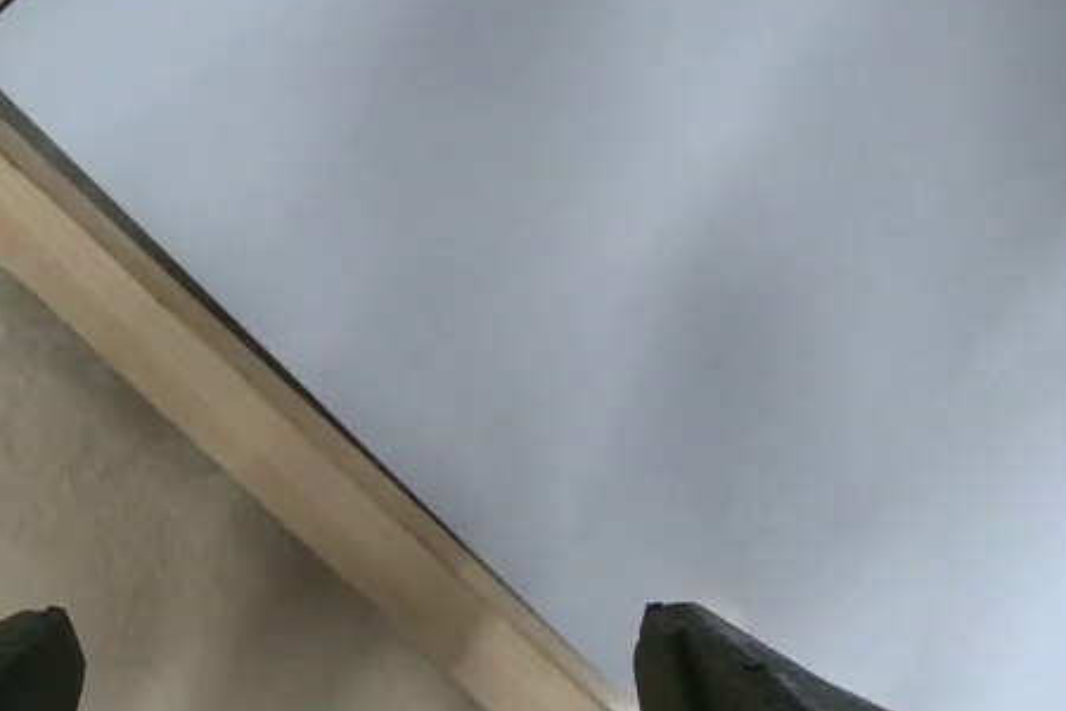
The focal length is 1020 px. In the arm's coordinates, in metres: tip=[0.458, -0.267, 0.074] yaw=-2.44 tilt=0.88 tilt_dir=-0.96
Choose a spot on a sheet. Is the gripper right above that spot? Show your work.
Sheet: pixel (816, 233)
Going straight down, the gripper lands at: (345, 594)
Offset right in the picture ≈ 0.097 m
Offset up in the picture ≈ 0.075 m
Picture right, in the arm's axes = (cos(yaw), sin(yaw)) = (cos(-2.44), sin(-2.44)) = (-0.764, -0.645)
Picture up, in the arm's axes = (-sin(yaw), cos(yaw)) = (0.645, -0.764)
Move = offset right × picture right + offset up × picture up = 0.097 × (-0.764, -0.645) + 0.075 × (0.645, -0.764) = (-0.026, -0.120) m
Goal = tip + move = (0.458, -0.267) + (-0.026, -0.120) = (0.432, -0.387) m
Distance to move = √((-0.026)² + (-0.120)²) = 0.123 m
Lined up (within 0.02 m)? 0.123 ≥ 0.02, so no
